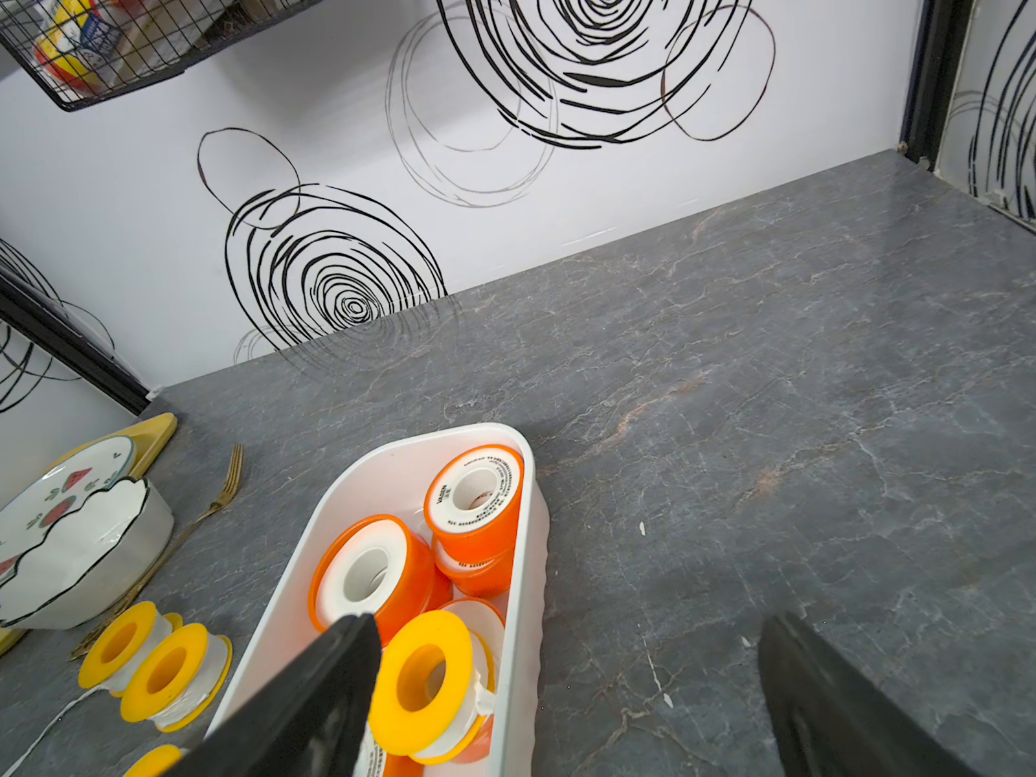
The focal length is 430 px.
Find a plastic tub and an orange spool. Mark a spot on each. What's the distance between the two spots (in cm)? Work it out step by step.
Plastic tub: at (383, 484), depth ≈ 32.9 cm
Orange spool: at (474, 492), depth ≈ 29.1 cm
Difference across the image ≈ 7.7 cm
Depth difference = 32.9 - 29.1 = 3.8 cm
Total distance = √(difference across the image² + depth difference²) = √(7.7² + 3.8²) = 8.6 cm
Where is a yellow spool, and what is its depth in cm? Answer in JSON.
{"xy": [124, 638], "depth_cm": 34.9}
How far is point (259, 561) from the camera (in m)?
0.383
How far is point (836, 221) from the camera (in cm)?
43.5
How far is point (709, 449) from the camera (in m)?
0.309
